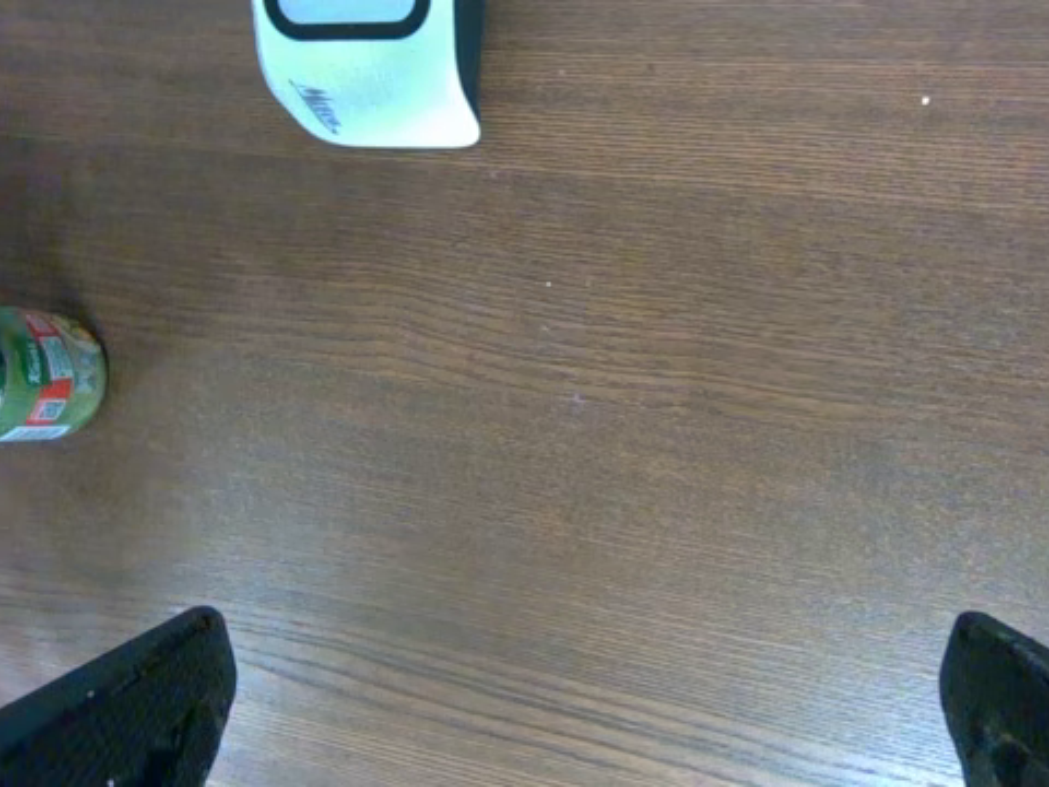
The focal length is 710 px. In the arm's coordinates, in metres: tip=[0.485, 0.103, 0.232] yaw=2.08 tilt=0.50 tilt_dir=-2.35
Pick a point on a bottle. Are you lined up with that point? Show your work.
Bottle: at (22, 377)
Spot straight below the gripper: (661, 493)
Gap right in the image ~ -0.294 m
Gap up in the image ~ 0.053 m
Image right, in the arm's axes = (cos(yaw), sin(yaw)) = (cos(2.08), sin(2.08)) = (-0.487, 0.873)
Image up, in the arm's axes = (-sin(yaw), cos(yaw)) = (-0.873, -0.487)
Move = gap right * image right + gap up * image up = -0.294 * (-0.487, 0.873) + 0.053 * (-0.873, -0.487) = (0.097, -0.282) m
Target = tip + move = (0.485, 0.103) + (0.097, -0.282) = (0.582, -0.179) m
Distance to move = sqrt(0.097**2 + (-0.282)**2) = 0.298 m
Lined up (within 0.02 m)? 0.298 >= 0.02, so no
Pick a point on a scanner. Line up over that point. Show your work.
Scanner: at (368, 66)
Spot straight below the gripper: (661, 493)
Gap right in the image ~ -0.118 m
Gap up in the image ~ 0.182 m
Image right, in the arm's axes = (cos(yaw), sin(yaw)) = (cos(2.08), sin(2.08)) = (-0.487, 0.873)
Image up, in the arm's axes = (-sin(yaw), cos(yaw)) = (-0.873, -0.487)
Move = gap right * image right + gap up * image up = -0.118 * (-0.487, 0.873) + 0.182 * (-0.873, -0.487) = (-0.101, -0.192) m
Target = tip + move = (0.485, 0.103) + (-0.101, -0.192) = (0.384, -0.089) m
Distance to move = sqrt((-0.101)**2 + (-0.192)**2) = 0.217 m
Lined up before the move (within 0.02 m)? 0.217 >= 0.02, so no
